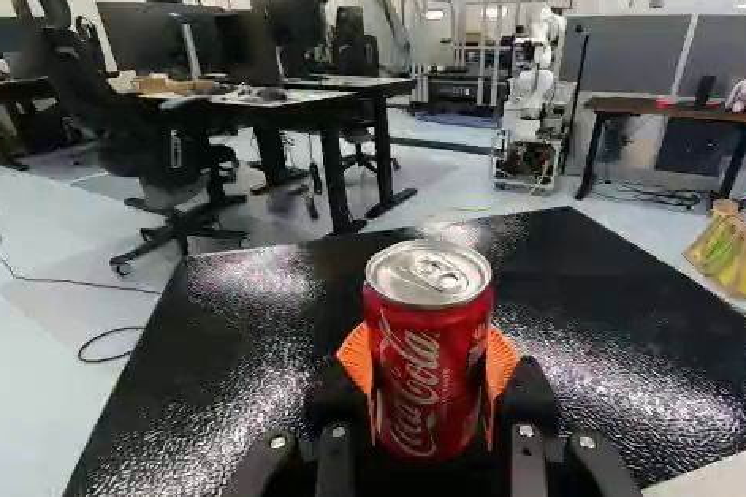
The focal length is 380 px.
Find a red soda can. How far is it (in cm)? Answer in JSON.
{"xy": [426, 293], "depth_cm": 14.7}
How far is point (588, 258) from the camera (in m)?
0.390
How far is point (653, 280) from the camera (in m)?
0.352
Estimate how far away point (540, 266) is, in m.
0.378
